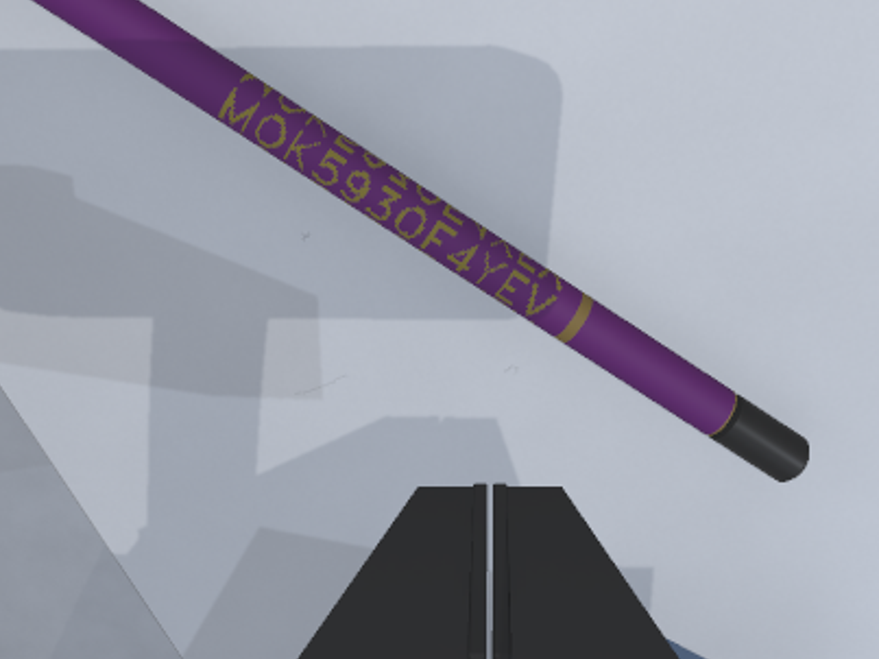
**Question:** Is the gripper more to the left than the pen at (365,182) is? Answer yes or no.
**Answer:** No.

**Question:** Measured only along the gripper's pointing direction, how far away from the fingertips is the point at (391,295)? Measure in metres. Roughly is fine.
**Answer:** That'd be 0.03 meters.

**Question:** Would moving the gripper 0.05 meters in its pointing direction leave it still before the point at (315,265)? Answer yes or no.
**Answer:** No.

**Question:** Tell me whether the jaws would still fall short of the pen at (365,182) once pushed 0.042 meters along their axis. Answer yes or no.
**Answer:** No.

